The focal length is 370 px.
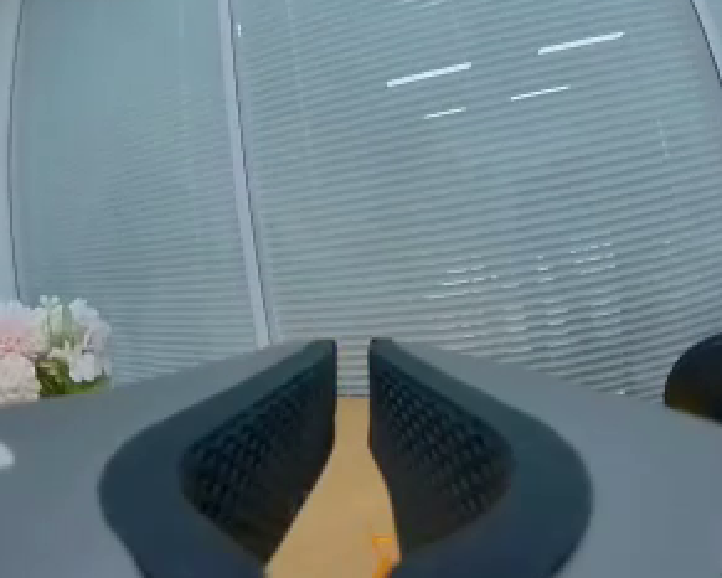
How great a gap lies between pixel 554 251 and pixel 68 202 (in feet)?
4.494

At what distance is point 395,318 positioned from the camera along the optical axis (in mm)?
810

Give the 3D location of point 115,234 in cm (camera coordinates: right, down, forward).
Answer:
(-70.9, -11.6, 97.7)

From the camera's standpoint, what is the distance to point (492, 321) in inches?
29.99

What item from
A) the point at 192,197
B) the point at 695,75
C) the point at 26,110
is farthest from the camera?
the point at 26,110

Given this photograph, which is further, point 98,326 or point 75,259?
point 75,259

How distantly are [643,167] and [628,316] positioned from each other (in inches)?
11.71

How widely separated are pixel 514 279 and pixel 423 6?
60.9 cm

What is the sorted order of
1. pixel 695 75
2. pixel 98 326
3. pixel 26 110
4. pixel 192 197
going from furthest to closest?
pixel 26 110 > pixel 192 197 > pixel 695 75 > pixel 98 326

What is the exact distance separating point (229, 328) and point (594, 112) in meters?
0.950

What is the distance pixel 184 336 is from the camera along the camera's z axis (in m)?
0.976

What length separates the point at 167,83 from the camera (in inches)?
32.67

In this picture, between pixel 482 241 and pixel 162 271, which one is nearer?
pixel 482 241

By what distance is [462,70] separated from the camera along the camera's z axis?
65.3 cm

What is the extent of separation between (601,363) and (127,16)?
5.081ft

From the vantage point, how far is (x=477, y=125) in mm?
676

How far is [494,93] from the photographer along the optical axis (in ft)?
2.135

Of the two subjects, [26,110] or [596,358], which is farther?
[26,110]

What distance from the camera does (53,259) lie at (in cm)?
108.4

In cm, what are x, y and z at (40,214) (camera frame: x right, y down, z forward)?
(-111.5, -17.4, 106.8)

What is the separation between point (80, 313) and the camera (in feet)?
0.937

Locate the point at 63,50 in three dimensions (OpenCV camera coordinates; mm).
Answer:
(-1070, -741, 913)

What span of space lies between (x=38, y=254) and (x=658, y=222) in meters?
1.788
